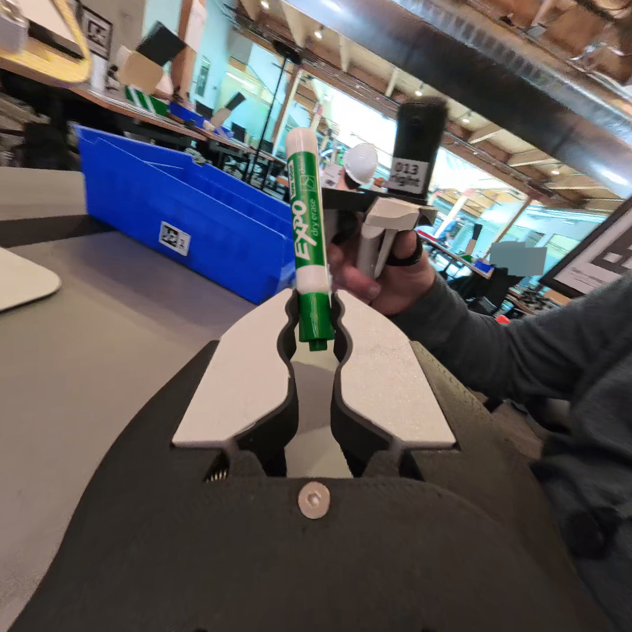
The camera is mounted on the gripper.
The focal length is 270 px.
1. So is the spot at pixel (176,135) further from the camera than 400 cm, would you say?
Nope.
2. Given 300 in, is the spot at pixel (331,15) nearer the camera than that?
Yep.
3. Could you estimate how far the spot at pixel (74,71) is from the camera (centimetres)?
19.9
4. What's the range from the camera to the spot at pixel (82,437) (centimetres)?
15.2
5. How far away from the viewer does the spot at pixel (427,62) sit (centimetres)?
324.3
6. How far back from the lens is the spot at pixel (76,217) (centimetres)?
34.1
